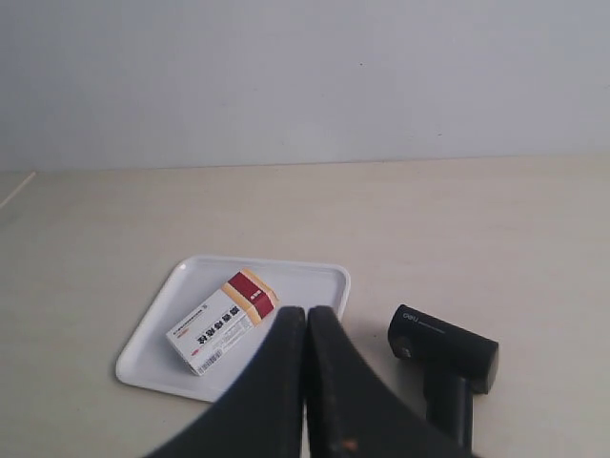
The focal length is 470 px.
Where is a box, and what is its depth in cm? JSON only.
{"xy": [214, 326], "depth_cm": 53.9}
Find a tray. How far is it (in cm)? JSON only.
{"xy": [149, 364], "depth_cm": 57.5}
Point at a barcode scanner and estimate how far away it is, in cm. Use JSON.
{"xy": [458, 358], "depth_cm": 41.3}
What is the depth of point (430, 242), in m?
0.592
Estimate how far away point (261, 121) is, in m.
0.752
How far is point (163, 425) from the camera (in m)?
0.511
